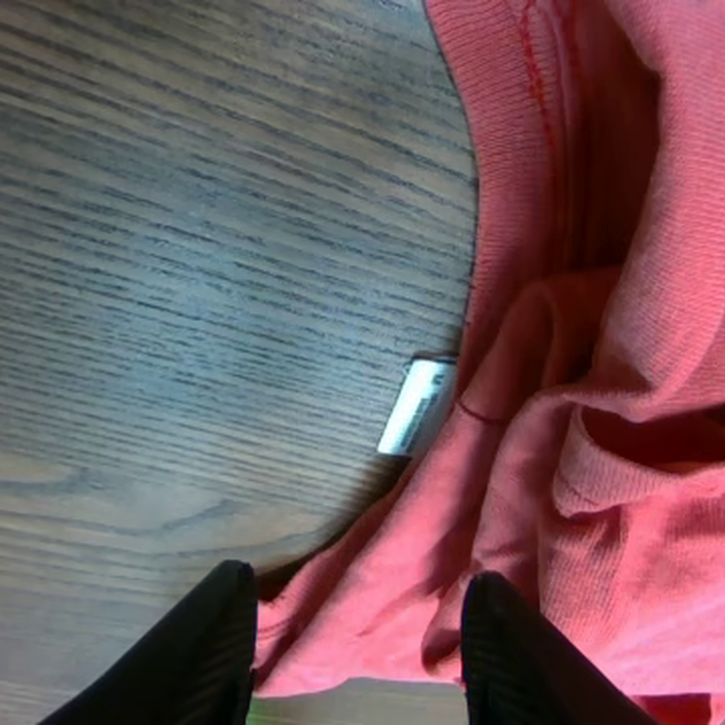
Is the white label at pixel (423, 401) beyond where the jaws end up after a 0.04 m advance along their pointing direction? (yes/no)
Yes

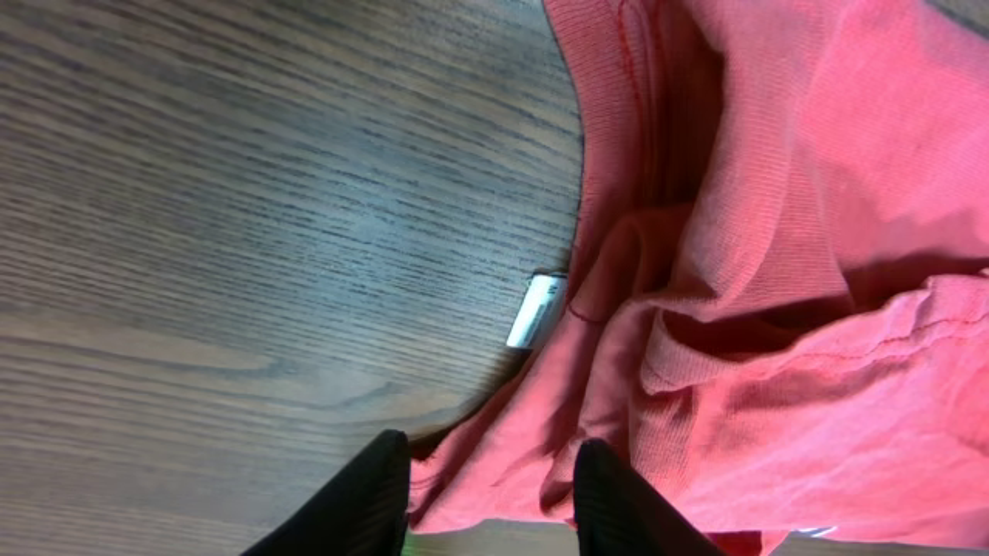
Is the white label at pixel (541, 308) beyond where the jaws end up after a 0.1 m advance along their pointing direction? (yes/no)
No

